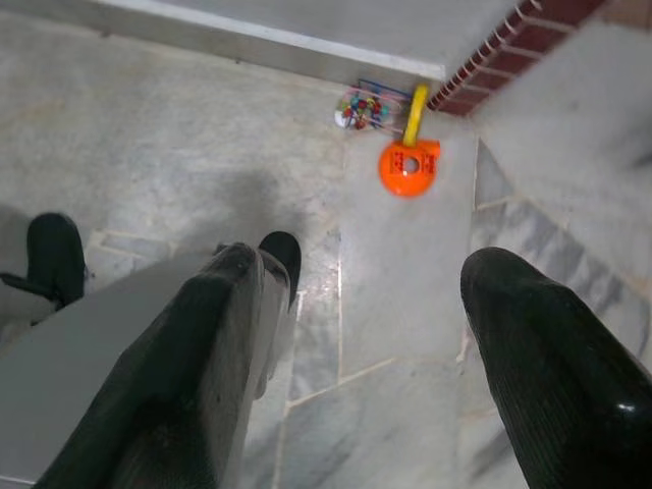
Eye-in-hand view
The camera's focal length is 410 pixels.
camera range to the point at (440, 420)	0.646 metres.
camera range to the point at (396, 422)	0.641 metres.
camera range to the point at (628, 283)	0.673 metres.
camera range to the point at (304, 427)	0.630 metres.
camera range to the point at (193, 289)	0.074 metres.
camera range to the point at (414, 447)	0.643 metres.
